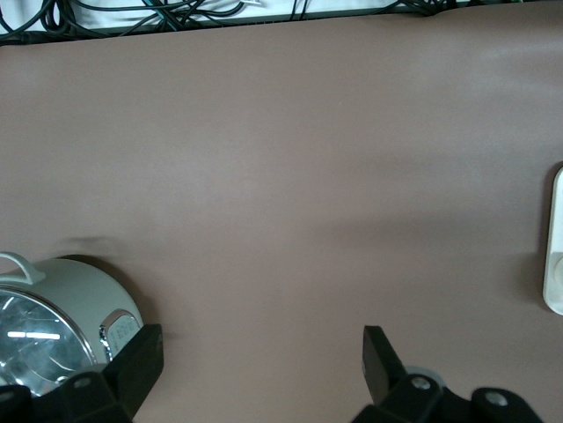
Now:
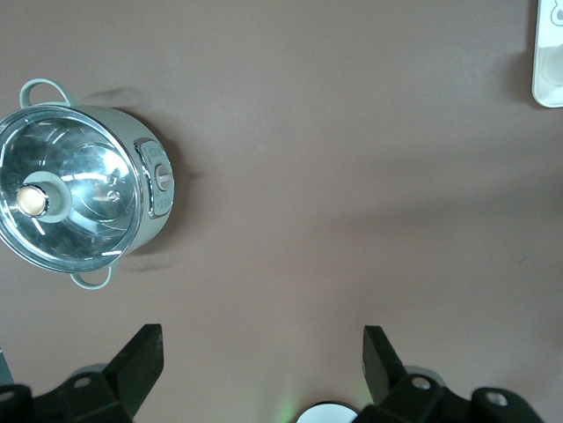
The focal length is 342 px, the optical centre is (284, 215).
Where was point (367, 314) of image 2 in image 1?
out of view
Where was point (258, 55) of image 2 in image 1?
[252, 223]
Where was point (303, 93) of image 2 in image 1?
[297, 267]
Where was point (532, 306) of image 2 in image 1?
out of view
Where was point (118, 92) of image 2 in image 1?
[96, 239]
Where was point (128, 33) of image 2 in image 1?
[115, 183]
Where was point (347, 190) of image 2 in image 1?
[335, 371]
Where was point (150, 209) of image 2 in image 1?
hidden
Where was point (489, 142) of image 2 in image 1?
[495, 339]
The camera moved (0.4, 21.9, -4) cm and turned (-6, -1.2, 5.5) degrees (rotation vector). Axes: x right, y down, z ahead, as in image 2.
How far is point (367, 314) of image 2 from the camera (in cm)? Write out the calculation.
Same point in image 1: out of view, so can't triangulate
Estimated depth ≈ 63.9 cm
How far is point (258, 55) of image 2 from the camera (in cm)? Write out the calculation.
Same point in image 1: (252, 223)
Lens distortion: small
With the camera's turn undone = (252, 223) rotated by (6, 1.2, -5.5) degrees = (258, 190)
Parallax in y = 190 − 55 = 135 px
Pixels from centre = 190 − 215 = -25 px
Depth = (focal length × move down − pixels from centre × move ahead) / parallax = (342 × 21.9 − (-25) × (-4)) / 135 = (7489.8 − 100) / 135 = 7389.8 / 135 = 54.7 cm
